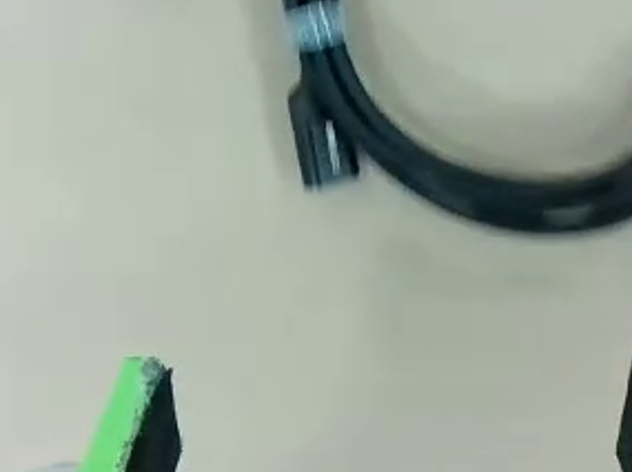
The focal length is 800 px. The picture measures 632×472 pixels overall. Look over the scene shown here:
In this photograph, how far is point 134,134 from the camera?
0.249 m

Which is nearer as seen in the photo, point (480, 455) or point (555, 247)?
point (555, 247)

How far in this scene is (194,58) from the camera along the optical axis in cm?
24.1

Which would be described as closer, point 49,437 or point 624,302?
point 624,302

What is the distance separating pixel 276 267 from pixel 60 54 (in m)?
0.097

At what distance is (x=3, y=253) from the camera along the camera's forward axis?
0.262 meters

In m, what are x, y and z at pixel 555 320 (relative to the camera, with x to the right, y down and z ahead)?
(0.081, 0.029, 0.264)

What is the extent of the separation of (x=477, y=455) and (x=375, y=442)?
38 millimetres

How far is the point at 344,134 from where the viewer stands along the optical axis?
9.34 inches

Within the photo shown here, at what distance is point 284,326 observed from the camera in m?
0.267

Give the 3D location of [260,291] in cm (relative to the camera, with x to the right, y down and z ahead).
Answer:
(-1.8, 1.8, 26.3)

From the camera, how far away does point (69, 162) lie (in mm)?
252

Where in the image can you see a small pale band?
(311,32)

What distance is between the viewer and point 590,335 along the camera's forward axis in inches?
10.46

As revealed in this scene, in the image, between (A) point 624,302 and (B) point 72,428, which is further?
(B) point 72,428

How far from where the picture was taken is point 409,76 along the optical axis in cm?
24.1

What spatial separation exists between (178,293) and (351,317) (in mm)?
58

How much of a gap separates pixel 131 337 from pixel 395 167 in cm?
11.0
